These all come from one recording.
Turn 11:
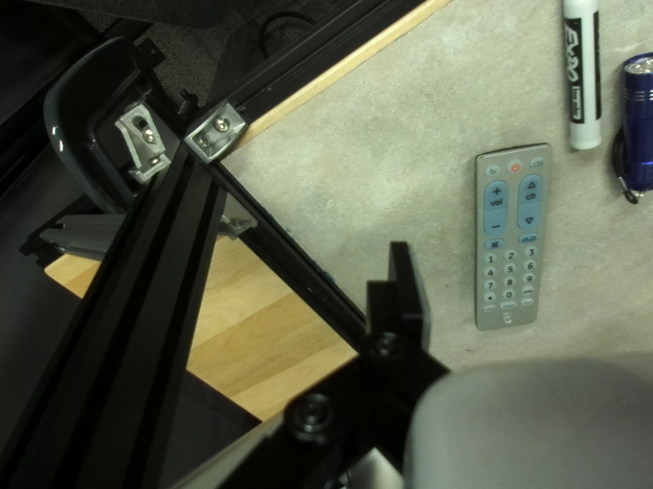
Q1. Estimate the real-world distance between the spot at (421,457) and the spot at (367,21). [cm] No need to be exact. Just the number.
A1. 25

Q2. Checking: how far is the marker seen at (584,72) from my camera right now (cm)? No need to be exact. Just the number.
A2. 27

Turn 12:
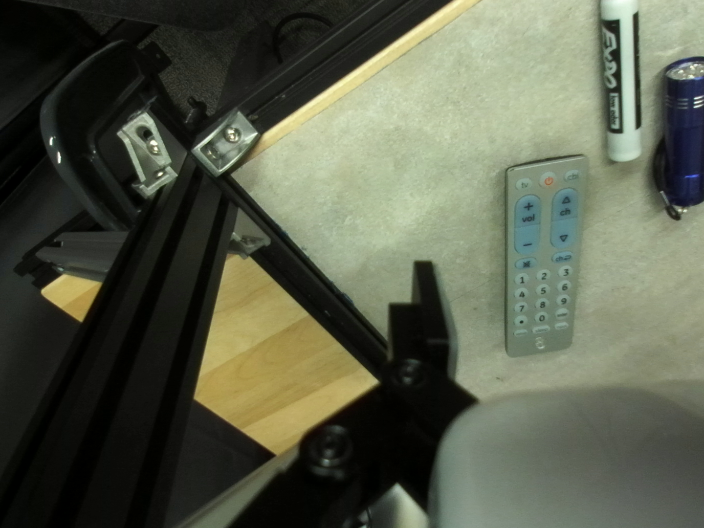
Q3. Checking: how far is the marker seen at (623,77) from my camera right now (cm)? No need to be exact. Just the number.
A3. 27

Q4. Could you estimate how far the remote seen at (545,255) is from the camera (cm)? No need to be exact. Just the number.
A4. 33

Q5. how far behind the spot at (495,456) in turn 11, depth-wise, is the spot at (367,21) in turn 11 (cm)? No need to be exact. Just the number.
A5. 20

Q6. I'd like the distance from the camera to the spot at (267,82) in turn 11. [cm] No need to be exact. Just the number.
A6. 29

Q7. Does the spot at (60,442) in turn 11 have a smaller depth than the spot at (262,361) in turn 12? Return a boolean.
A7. True

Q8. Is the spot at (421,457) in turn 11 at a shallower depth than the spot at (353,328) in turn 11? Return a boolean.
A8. True

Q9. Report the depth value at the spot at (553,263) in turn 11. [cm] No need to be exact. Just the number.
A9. 38

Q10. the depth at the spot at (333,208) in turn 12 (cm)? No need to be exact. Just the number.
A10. 33

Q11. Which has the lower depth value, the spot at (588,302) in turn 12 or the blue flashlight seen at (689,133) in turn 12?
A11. blue flashlight seen at (689,133) in turn 12

